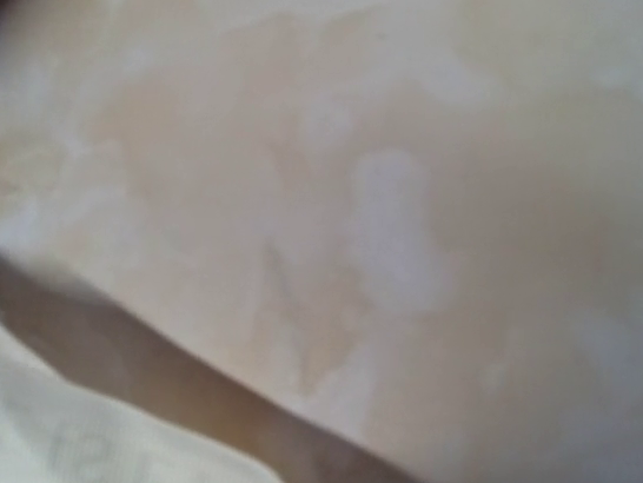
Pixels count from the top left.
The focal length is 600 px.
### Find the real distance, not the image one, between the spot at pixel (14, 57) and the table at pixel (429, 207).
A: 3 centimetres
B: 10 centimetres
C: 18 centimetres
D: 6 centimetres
B

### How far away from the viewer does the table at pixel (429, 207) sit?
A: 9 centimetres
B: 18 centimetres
A

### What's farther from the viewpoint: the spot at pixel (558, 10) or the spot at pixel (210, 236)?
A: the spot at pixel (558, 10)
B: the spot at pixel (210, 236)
B

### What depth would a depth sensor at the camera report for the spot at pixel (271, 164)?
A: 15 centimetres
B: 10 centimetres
B

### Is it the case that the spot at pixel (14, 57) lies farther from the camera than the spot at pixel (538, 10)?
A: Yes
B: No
A

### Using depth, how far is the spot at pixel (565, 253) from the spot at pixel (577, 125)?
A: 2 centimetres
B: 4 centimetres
A

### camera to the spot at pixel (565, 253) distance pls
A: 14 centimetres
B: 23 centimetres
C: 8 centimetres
C

